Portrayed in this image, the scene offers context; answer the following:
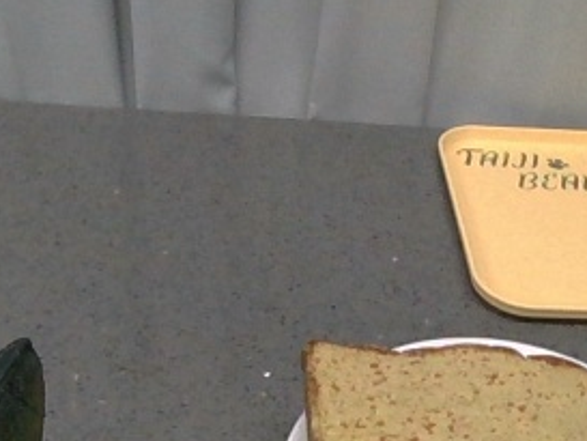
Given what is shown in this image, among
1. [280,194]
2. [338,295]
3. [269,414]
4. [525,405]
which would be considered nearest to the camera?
[525,405]

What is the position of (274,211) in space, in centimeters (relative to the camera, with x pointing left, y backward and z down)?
(1.3, -61.6, -0.6)

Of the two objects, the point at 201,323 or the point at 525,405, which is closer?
the point at 525,405

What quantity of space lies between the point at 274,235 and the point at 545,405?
0.865 feet

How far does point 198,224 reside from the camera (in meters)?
0.597

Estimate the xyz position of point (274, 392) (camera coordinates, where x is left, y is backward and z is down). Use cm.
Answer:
(1.0, -46.0, 9.2)

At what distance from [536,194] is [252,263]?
8.98 inches

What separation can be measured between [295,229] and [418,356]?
8.90 inches

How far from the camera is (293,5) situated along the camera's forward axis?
68.0 centimetres

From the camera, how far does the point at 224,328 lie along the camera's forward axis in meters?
0.504

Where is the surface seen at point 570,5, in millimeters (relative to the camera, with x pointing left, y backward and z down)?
(-215, -657, -167)

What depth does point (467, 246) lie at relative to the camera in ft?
1.843

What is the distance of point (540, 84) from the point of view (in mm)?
698

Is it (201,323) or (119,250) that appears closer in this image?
(201,323)

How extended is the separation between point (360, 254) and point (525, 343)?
0.416 feet

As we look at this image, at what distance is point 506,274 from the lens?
0.555 meters

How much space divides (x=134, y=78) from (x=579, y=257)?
0.385 metres

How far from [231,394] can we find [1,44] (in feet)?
1.336

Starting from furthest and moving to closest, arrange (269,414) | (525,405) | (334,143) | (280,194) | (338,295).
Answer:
(334,143) → (280,194) → (338,295) → (269,414) → (525,405)

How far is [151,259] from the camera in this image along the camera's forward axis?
1.837ft

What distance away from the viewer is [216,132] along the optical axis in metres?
0.718

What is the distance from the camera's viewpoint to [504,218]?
1.998 feet

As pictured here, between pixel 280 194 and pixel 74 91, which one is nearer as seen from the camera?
pixel 280 194
